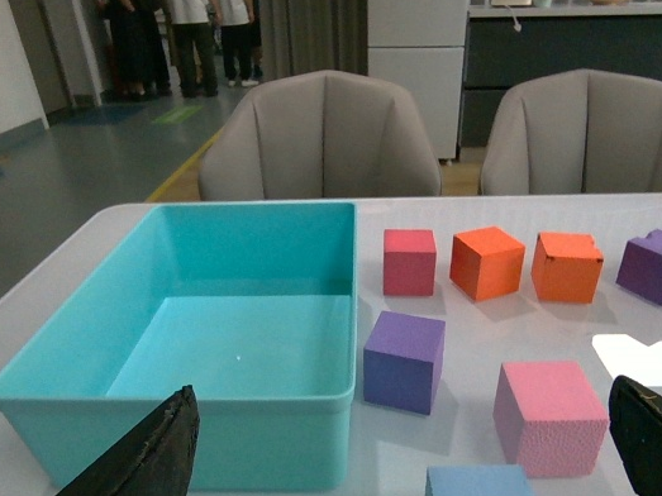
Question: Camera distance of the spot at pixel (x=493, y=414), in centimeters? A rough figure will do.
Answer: about 41 cm

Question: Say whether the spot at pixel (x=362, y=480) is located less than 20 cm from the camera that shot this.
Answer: nope

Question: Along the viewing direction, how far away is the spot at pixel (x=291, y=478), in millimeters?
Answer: about 350 mm

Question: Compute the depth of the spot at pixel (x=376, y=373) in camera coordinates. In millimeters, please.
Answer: about 414 mm

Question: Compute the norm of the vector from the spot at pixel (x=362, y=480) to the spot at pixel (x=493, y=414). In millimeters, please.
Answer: about 126 mm

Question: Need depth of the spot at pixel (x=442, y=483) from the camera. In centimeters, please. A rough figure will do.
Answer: about 29 cm

